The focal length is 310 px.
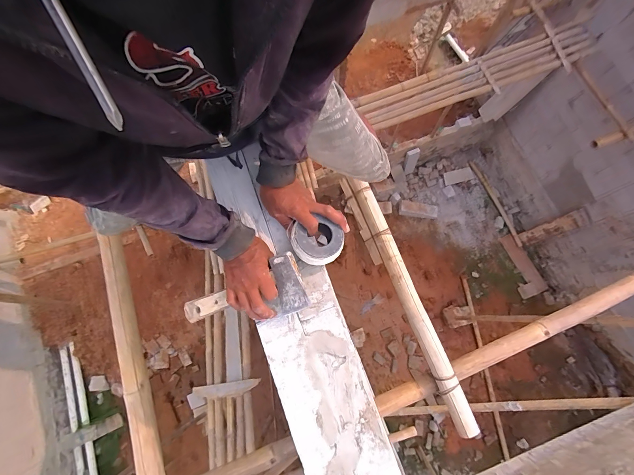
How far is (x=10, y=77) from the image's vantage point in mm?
182

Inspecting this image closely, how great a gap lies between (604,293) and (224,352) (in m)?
2.271

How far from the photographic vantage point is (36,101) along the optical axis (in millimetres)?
207

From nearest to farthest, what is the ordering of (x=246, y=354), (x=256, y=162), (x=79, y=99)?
(x=79, y=99)
(x=256, y=162)
(x=246, y=354)

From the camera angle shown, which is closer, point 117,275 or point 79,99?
point 79,99

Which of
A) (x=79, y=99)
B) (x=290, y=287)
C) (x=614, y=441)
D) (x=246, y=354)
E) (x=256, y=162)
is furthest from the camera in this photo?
(x=246, y=354)

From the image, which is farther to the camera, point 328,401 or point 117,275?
point 117,275

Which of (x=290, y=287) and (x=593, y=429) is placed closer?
(x=290, y=287)

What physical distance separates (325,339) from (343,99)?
1.464 feet

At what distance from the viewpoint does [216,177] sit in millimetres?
572

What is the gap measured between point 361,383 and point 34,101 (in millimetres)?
542

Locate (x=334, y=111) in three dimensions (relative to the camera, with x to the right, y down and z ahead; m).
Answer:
(0.032, -0.234, 0.569)

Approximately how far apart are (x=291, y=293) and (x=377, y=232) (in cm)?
67.1

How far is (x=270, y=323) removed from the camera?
533mm

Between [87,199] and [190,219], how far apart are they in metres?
0.121

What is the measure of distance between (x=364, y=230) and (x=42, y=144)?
3.309ft

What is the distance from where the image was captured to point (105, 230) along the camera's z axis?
2.310ft

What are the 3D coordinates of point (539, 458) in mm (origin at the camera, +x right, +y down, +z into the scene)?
(741, 734, 1017)

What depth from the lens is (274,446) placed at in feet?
3.248

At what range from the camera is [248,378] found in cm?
229.8

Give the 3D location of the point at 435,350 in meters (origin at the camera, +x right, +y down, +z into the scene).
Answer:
(0.382, 0.366, 0.989)

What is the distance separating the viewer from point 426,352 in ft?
3.311

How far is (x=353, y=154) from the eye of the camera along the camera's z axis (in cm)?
65.8
